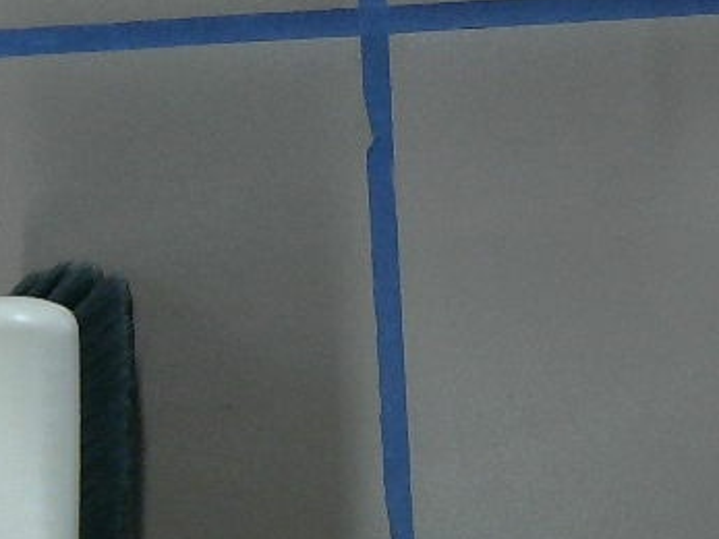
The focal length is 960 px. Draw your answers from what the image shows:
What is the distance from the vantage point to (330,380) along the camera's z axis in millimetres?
360

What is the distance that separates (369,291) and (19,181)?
0.14 metres

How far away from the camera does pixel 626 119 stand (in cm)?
33.3

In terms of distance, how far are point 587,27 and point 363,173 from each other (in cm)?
9.6

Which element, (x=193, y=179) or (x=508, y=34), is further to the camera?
(x=193, y=179)

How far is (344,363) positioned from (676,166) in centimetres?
14.0

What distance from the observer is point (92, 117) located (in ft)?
1.19

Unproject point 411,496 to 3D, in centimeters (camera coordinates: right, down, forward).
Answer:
(2.0, 8.4, 36.0)

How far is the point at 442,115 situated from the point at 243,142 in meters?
0.07

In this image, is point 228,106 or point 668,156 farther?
point 228,106

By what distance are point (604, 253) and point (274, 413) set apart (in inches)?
5.32

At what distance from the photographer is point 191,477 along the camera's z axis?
37.2 centimetres

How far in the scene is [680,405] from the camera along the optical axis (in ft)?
1.12

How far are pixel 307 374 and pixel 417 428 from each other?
0.04m

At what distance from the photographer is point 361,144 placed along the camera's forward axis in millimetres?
348

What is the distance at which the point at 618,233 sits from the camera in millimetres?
338

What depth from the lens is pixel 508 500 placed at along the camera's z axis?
1.164 ft

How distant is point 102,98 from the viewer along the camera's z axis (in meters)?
0.36

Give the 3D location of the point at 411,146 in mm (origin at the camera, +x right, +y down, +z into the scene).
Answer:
(19, -45, 346)

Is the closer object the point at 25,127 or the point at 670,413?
the point at 670,413

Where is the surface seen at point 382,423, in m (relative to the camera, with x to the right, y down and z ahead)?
(0.009, 0.057, 0.359)
